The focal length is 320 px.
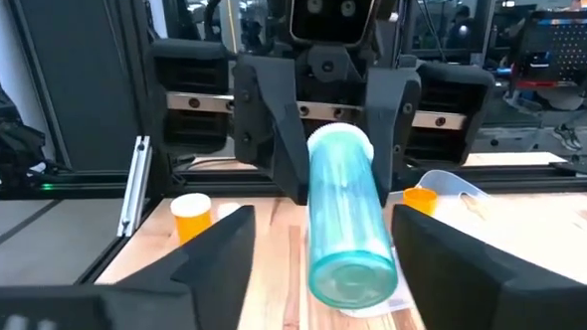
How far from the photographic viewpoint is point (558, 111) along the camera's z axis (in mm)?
2800

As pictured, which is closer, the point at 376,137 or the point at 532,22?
the point at 376,137

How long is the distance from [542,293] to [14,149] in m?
0.670

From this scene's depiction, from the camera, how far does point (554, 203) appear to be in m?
0.484

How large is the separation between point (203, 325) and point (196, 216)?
311 mm

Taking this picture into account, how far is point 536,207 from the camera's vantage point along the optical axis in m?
0.477

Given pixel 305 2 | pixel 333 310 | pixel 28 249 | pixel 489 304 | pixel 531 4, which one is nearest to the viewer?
pixel 489 304

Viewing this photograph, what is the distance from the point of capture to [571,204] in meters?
0.479

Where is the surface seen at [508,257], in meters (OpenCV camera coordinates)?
(0.045, 0.020, 0.067)

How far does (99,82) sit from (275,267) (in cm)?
237.9

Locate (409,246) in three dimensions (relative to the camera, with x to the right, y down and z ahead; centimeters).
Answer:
(3.3, 2.3, 9.1)

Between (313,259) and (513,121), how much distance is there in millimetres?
3799

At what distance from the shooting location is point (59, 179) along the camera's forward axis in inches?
22.15

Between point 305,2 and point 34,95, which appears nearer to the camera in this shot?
point 305,2

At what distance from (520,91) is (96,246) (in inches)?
137.88

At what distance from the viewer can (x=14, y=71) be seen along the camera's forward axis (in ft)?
6.791

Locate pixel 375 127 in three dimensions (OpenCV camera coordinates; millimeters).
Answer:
(34, -16, 133)

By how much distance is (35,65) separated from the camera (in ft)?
6.911

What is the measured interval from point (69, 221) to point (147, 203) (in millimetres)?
109

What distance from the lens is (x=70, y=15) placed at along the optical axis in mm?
2058

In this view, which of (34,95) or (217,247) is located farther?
(34,95)

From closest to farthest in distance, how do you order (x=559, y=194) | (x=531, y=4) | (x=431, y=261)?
(x=431, y=261) < (x=559, y=194) < (x=531, y=4)

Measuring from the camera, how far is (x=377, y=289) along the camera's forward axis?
7.8 centimetres
